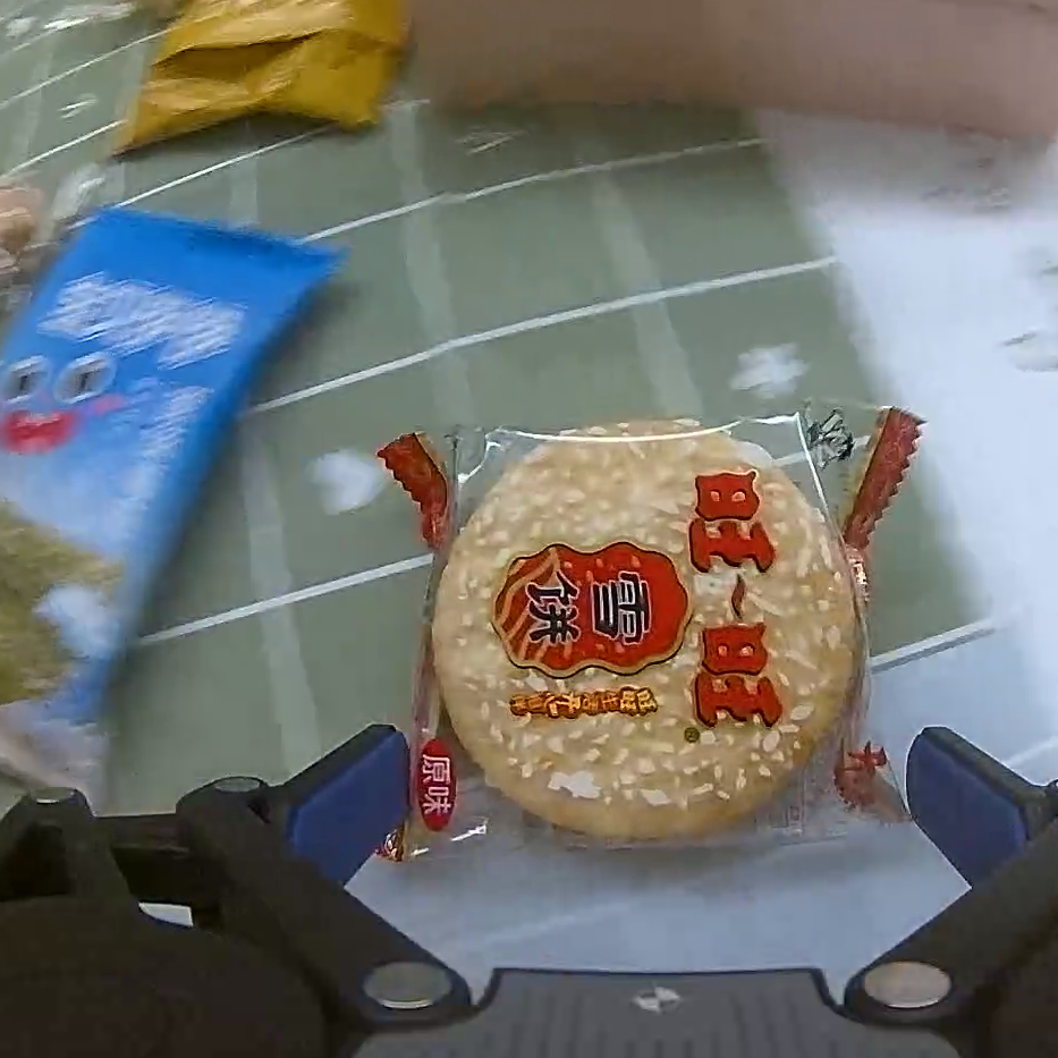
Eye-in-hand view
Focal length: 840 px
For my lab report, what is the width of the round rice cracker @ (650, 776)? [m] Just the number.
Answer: 0.066
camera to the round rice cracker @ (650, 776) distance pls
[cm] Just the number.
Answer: 12.4
